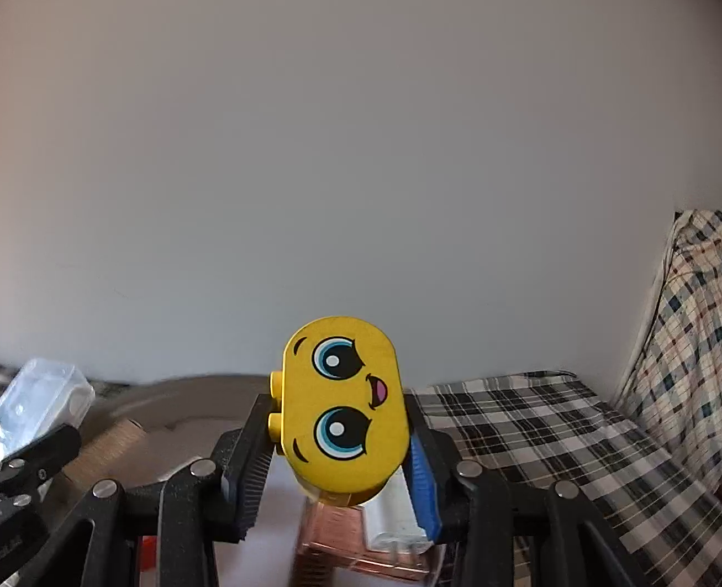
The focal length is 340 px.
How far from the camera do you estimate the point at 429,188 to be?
353mm

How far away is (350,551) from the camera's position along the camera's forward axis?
143 mm

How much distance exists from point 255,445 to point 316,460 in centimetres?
1.8

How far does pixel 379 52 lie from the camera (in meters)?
0.304

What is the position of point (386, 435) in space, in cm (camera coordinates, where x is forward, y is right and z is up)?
(9.2, 0.8, -4.1)

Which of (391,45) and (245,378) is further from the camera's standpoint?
(391,45)

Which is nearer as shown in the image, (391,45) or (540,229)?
(391,45)

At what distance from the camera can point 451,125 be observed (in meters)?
0.337

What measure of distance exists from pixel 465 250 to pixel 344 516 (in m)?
0.304

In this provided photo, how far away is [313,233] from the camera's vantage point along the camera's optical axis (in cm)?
34.8

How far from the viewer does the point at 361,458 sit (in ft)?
0.284

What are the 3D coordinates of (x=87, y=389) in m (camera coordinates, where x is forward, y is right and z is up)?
(0.127, -0.140, -0.047)

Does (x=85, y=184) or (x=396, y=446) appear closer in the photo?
(x=396, y=446)

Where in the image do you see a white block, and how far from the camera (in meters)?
(393, 515), 0.155 meters

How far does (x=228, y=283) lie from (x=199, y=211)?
8.6 cm

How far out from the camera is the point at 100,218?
306 mm

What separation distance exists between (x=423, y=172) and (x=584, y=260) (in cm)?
26.7

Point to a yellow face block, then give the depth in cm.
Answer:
(346, 410), 9.6 cm

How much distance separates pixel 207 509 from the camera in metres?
0.061
